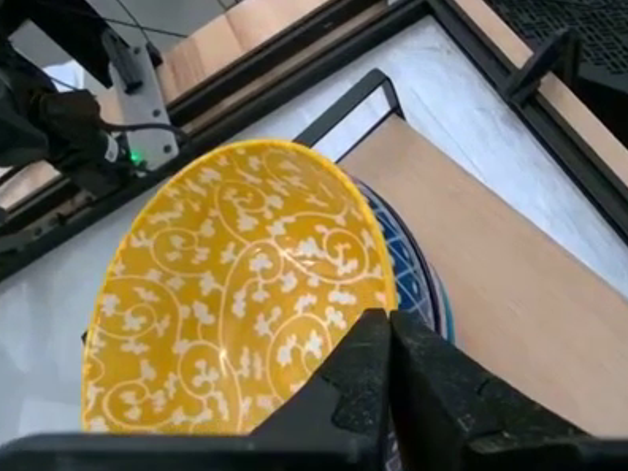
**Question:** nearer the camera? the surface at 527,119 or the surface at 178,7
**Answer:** The surface at 527,119

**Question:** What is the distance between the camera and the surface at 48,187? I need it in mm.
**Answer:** 583 millimeters

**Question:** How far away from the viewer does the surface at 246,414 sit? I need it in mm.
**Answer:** 187 millimeters

